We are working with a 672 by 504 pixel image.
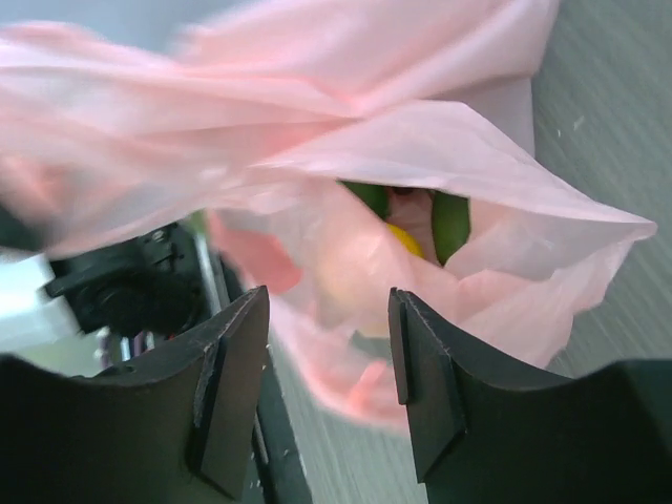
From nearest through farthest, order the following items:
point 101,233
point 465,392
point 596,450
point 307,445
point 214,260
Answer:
point 596,450 < point 465,392 < point 101,233 < point 307,445 < point 214,260

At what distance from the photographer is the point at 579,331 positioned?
30.5cm

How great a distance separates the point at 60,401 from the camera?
0.043 m

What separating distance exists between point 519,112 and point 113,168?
0.349 meters

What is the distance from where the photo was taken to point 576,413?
3.9cm

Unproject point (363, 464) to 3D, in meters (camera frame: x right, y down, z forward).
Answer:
(0.021, 0.172, 0.329)

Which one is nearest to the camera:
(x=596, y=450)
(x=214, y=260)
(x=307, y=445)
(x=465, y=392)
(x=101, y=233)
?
(x=596, y=450)

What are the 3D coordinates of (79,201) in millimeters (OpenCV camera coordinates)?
(-84, -16, 132)

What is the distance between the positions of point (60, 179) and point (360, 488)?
1.010ft

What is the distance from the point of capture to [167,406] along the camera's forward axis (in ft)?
0.213

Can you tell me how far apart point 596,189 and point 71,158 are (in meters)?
0.358

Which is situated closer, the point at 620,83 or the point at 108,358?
the point at 620,83

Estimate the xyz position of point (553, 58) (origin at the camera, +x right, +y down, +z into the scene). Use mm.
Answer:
(200, -179, 377)

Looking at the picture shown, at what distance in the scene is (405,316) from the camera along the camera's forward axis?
113 millimetres

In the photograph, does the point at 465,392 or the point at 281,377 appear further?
the point at 281,377

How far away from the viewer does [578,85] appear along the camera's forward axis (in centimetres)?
36.1

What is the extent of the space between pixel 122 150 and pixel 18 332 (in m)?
0.227

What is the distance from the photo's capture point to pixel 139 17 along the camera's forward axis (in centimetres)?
46.7

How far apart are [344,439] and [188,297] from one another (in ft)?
0.644

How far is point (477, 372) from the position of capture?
0.221ft

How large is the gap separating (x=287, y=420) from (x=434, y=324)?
31.1cm

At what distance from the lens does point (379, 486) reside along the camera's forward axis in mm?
321

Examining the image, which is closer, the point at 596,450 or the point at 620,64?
the point at 596,450
